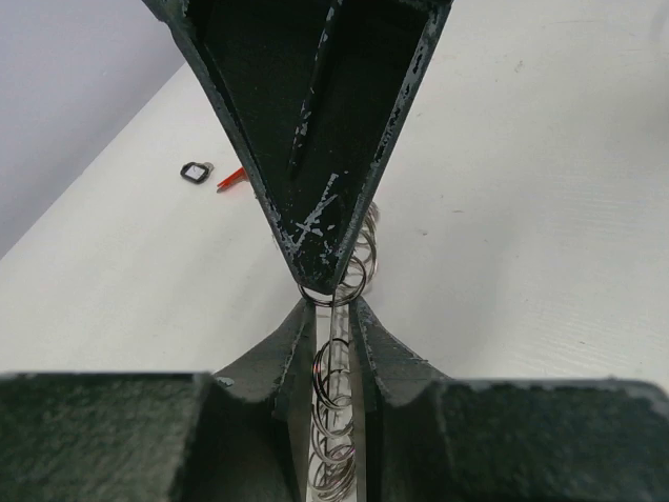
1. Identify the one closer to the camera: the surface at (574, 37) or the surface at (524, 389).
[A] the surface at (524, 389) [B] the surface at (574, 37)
A
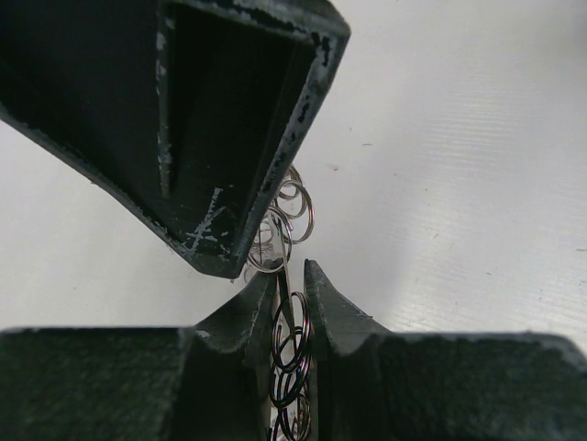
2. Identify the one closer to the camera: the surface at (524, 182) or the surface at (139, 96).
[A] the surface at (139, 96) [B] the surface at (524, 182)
A
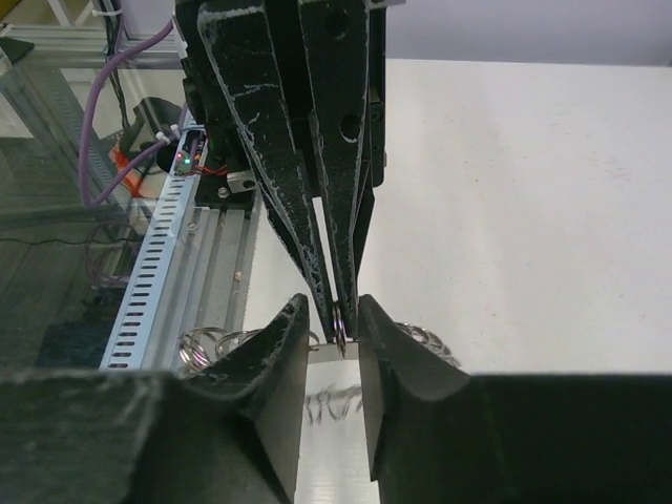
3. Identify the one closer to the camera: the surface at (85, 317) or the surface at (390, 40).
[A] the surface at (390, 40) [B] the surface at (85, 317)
B
